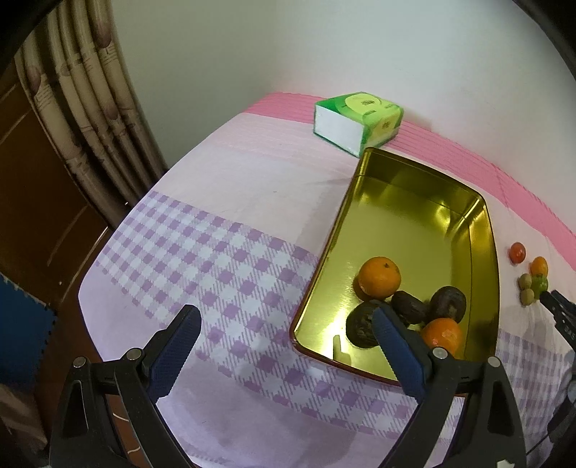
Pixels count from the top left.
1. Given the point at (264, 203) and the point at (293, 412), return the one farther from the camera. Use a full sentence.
When the point at (264, 203) and the point at (293, 412) are compared by camera distance, the farther is the point at (264, 203).
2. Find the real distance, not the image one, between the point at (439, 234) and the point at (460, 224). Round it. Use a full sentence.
The distance separating the point at (439, 234) and the point at (460, 224) is roughly 0.05 m.
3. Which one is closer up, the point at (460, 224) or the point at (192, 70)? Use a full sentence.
When the point at (460, 224) and the point at (192, 70) are compared by distance to the camera, the closer is the point at (460, 224).
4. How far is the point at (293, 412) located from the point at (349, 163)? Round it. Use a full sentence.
The real-world distance between the point at (293, 412) and the point at (349, 163) is approximately 0.31 m.
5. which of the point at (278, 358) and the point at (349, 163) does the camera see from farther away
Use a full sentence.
Of the point at (278, 358) and the point at (349, 163), the more distant from the viewpoint is the point at (349, 163).
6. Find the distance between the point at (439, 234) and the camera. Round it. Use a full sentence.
The range from the camera to the point at (439, 234) is 0.22 m.
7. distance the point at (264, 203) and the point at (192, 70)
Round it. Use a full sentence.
The vector from the point at (264, 203) to the point at (192, 70) has a length of 0.60 m.
